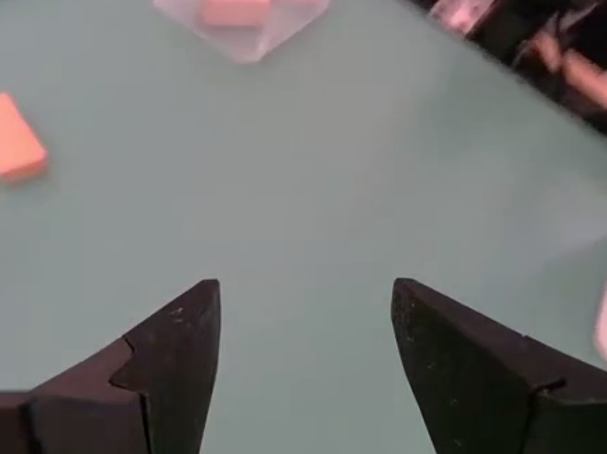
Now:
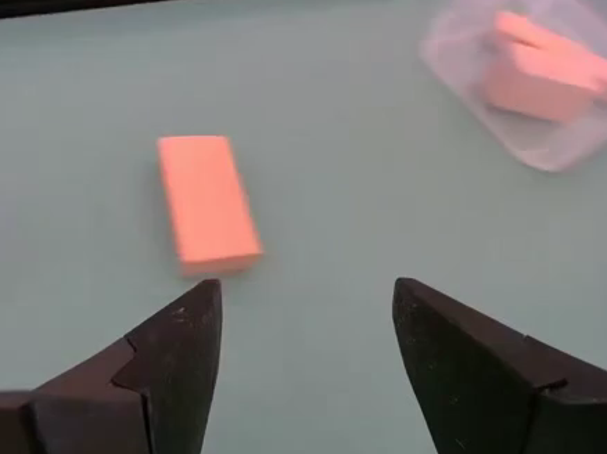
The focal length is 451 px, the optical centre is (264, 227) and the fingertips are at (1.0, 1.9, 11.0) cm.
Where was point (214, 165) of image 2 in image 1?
[4, 114]
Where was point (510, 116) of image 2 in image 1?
[224, 31]
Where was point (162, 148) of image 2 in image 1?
out of view
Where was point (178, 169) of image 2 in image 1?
out of view
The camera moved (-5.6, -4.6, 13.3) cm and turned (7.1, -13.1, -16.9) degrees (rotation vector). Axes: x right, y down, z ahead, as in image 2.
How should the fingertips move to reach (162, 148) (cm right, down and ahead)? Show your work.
Match in image 1: out of view, so can't triangulate
Depth ~ 19.7 cm
Right of the camera = (x - centre x) * depth / focal length = (162 - 264) * 19.7 / 451 = -4.5 cm
Down from the camera = (y - centre y) * depth / focal length = (148 - 227) * 19.7 / 451 = -3.5 cm
Offset = (right, down, depth) - fingertips = (-4.5, -3.5, 19.7) - (1.0, 1.9, 11.0) = (-5.5, -5.4, 8.7) cm
Would the fingertips close on that exact spot? no
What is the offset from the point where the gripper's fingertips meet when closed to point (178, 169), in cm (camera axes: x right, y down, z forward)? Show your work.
Match in image 1: out of view, so can't triangulate
Depth ~ 19.3 cm
Right of the camera = (x - centre x) * depth / focal length = (178 - 264) * 19.3 / 451 = -3.7 cm
Down from the camera = (y - centre y) * depth / focal length = (169 - 227) * 19.3 / 451 = -2.5 cm
Offset = (right, down, depth) - fingertips = (-3.7, -2.5, 19.3) - (1.0, 1.9, 11.0) = (-4.7, -4.4, 8.3) cm
Would the fingertips close on that exact spot? no
